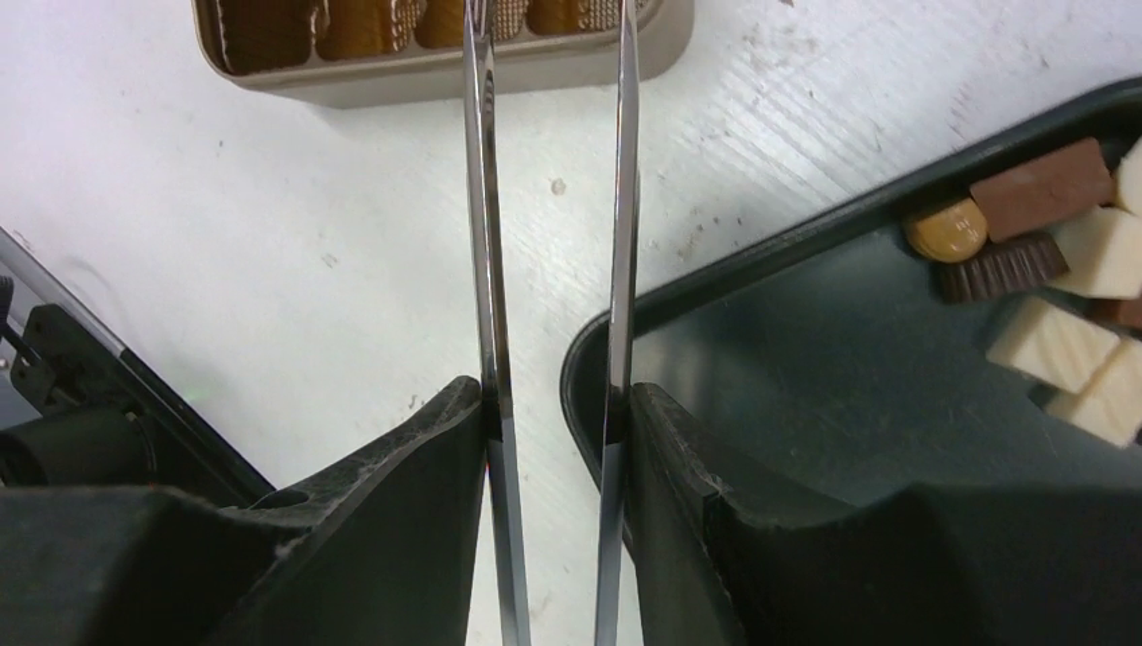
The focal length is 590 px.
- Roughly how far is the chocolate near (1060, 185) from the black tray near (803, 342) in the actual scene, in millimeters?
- 95 millimeters
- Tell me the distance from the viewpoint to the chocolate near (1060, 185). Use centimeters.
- 18.5 centimeters
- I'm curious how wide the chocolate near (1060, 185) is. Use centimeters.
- 2.1 centimeters
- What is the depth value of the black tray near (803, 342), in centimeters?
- 23.3 centimeters
